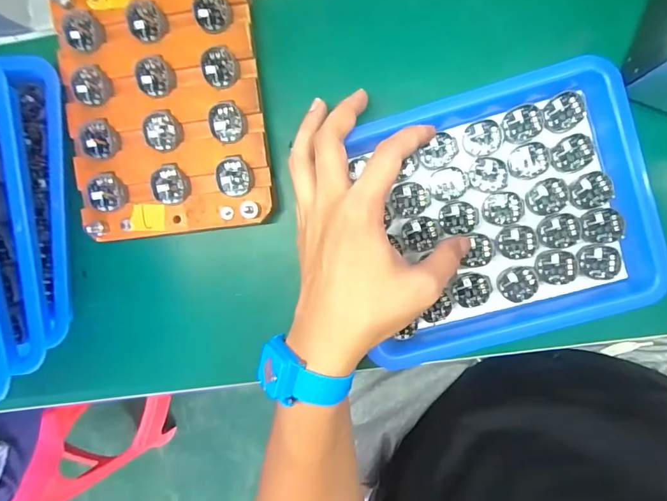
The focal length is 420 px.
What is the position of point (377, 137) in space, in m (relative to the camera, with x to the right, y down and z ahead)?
(0.033, -0.080, 0.298)

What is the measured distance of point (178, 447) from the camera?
127.7 cm

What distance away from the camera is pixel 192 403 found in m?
1.255

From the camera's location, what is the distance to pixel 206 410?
4.159 ft

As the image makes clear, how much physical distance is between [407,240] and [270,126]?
14.0 cm

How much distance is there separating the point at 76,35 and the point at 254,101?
140mm

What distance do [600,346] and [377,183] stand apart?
306 mm

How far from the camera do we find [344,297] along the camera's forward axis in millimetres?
250

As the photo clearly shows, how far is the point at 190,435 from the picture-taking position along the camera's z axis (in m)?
1.270

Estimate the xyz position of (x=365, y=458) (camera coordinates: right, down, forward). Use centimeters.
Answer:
(3.4, 20.0, 41.1)

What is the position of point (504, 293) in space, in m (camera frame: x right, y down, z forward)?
(0.124, 0.031, 0.291)

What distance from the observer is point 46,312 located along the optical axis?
0.343m

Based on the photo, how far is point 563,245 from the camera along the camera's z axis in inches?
11.08

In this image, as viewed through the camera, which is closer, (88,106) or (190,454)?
(88,106)

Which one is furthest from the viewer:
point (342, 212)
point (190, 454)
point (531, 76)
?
point (190, 454)

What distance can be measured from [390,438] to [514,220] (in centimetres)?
24.9

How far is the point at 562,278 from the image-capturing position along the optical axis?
0.926ft

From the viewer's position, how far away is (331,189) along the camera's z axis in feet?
0.894

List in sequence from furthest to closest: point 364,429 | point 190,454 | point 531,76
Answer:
point 190,454 > point 364,429 > point 531,76

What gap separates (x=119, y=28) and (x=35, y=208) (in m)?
0.146

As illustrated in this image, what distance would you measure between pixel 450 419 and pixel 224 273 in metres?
0.343

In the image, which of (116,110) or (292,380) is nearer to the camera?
(292,380)

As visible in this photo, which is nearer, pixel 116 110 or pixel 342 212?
pixel 342 212
